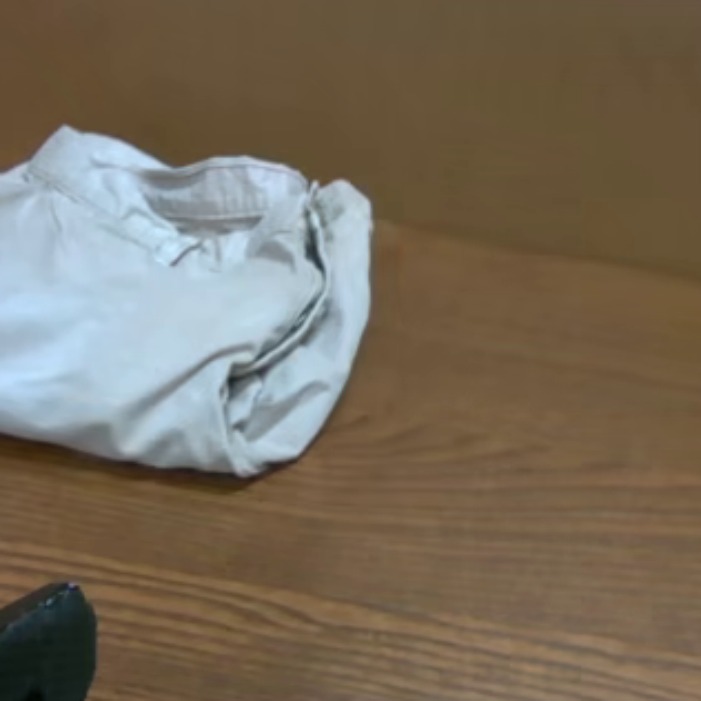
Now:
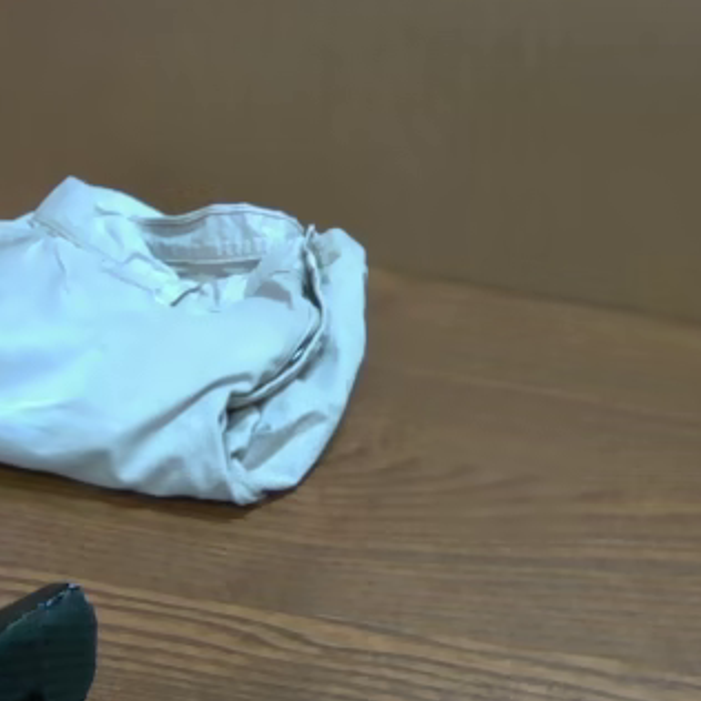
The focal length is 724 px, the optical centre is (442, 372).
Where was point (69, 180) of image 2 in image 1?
[64, 130]
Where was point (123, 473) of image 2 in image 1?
[124, 446]
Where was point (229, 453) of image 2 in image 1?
[231, 425]
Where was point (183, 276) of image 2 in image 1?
[183, 231]
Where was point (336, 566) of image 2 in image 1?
[338, 541]
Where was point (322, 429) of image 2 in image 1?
[325, 398]
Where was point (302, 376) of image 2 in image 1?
[305, 342]
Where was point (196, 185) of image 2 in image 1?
[196, 128]
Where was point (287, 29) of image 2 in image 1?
out of view
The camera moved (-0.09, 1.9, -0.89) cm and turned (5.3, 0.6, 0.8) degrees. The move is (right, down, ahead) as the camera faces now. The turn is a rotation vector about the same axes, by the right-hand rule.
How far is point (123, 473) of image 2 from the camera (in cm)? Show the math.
In image 1: (124, 446)
Lens distortion: small
With the camera's turn undone = (124, 446) rotated by (-5.3, -0.6, -0.8) degrees = (112, 520)
Disparity in y = 520 - 473 = 47 px
Pixels from centre = 520 - 372 = 148 px
Depth = (focal length * move down - pixels from centre * move ahead) / disparity = (724 * 1.9 - 148 * (-0.89)) / 47 = (1375.6 - (-131.72)) / 47 = 1507.32 / 47 = 32.1 cm
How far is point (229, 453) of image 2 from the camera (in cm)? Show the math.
In image 1: (231, 425)
Lens distortion: small
With the camera's turn undone = (231, 425) rotated by (-5.3, -0.6, -0.8) degrees = (222, 496)
Disparity in y = 496 - 453 = 43 px
Pixels from centre = 496 - 372 = 124 px
Depth = (focal length * move down - pixels from centre * move ahead) / disparity = (724 * 1.9 - 124 * (-0.89)) / 43 = (1375.6 - (-110.36)) / 43 = 1485.96 / 43 = 34.6 cm
